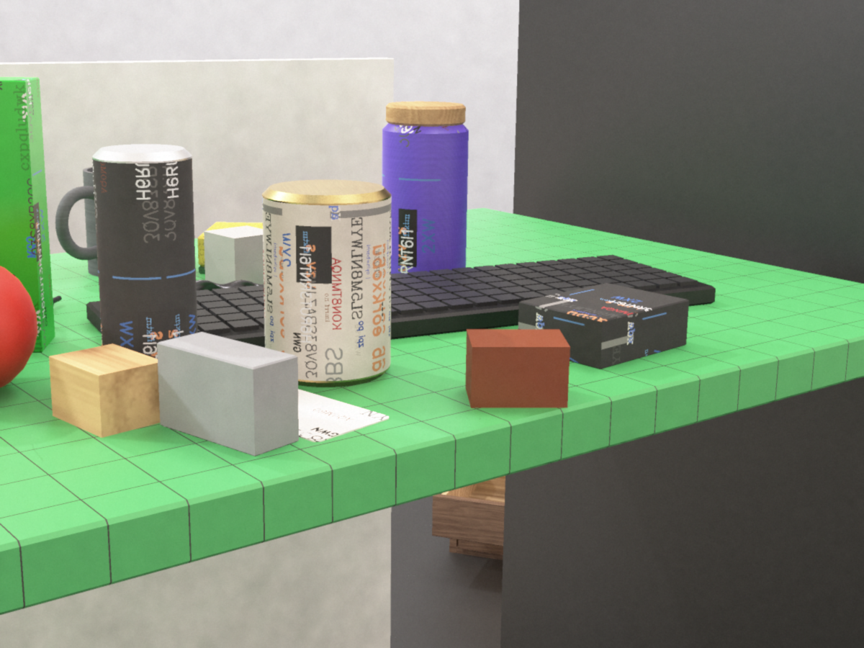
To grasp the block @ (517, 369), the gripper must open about 6 cm.
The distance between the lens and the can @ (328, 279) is 69 cm.
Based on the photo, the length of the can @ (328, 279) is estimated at 12 cm.
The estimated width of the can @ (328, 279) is 7 cm.
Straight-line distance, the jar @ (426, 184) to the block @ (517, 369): 32 cm.
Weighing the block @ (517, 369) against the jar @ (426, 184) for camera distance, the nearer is the block.
